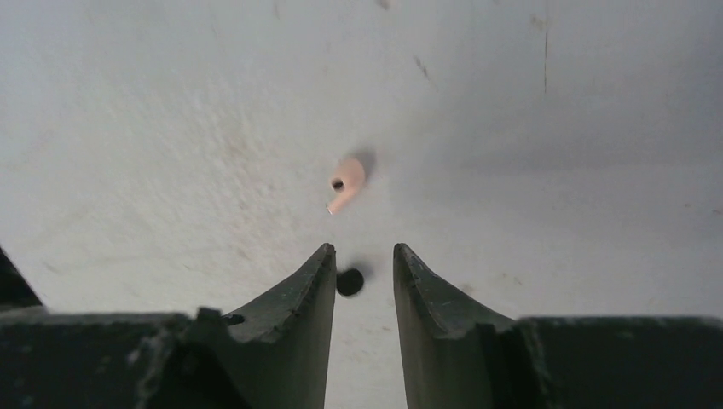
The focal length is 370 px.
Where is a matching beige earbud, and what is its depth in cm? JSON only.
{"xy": [347, 181], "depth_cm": 16.6}
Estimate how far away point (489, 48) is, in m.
0.151
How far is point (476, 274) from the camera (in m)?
0.201
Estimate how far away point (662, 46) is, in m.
0.145
